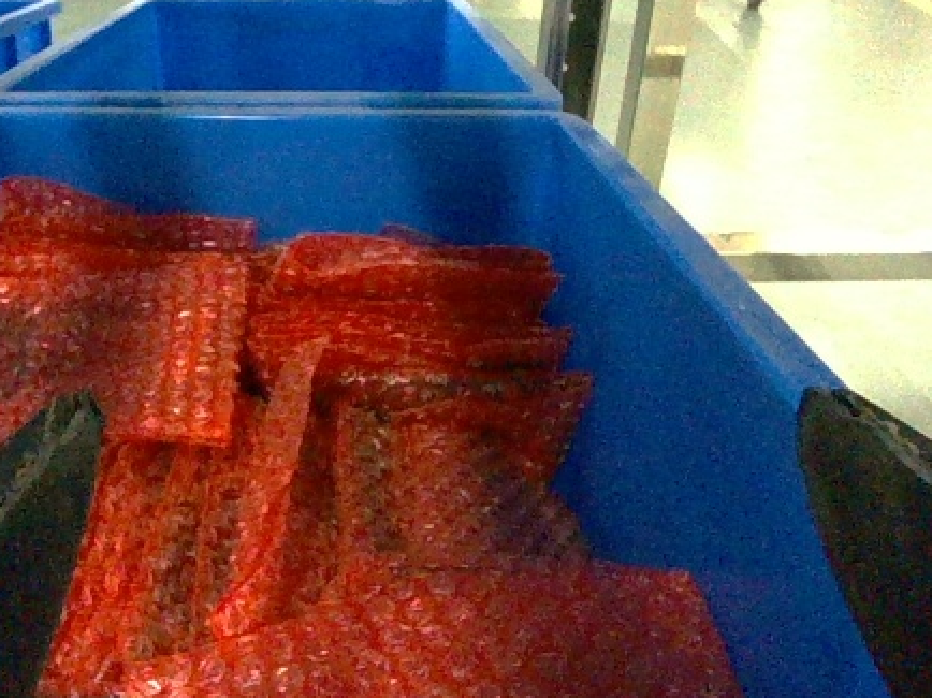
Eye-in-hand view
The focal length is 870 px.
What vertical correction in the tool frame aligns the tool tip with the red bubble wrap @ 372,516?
6.9 inches down
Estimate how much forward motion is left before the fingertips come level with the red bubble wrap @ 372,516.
Approx. 5.6 inches
